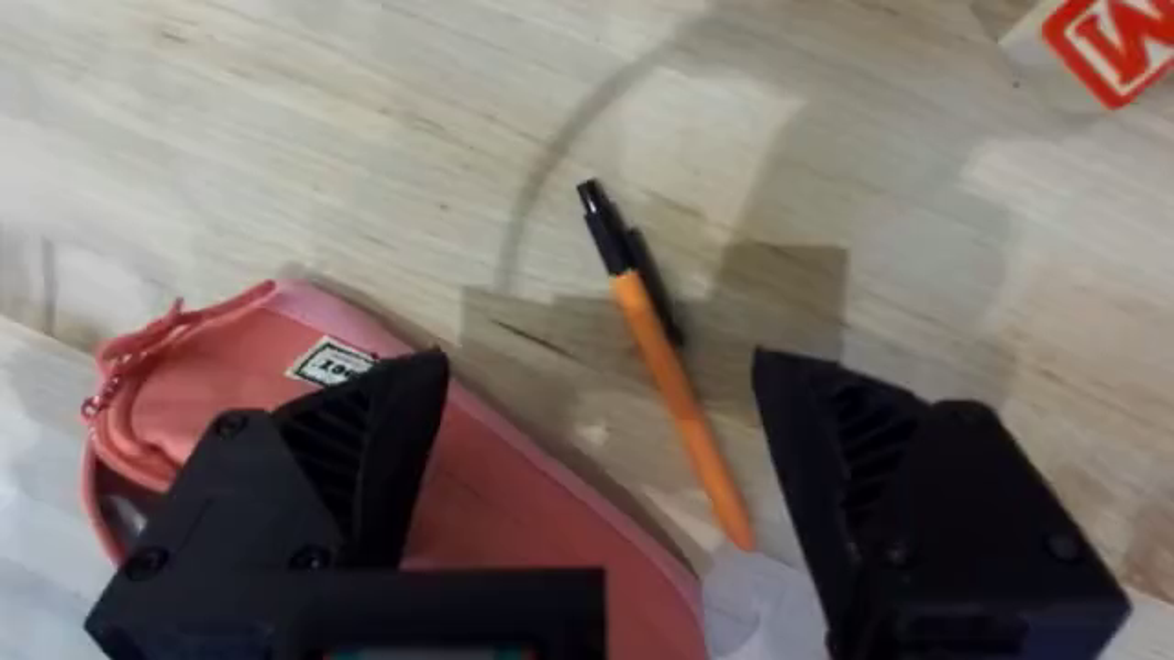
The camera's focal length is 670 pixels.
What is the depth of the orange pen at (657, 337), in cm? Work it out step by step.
Physical size ≈ 14.6 cm
Edge pixels: (590, 180), (749, 550)
Size in the image = √((749 - 590)² + (550 - 180)²) = 403 px
Distance = focal length · physical size / size in the image = 670 · 14.6 / 403 = 24.3 cm
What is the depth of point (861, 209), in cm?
21.3
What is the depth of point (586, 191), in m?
0.224
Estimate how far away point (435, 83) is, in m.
0.233
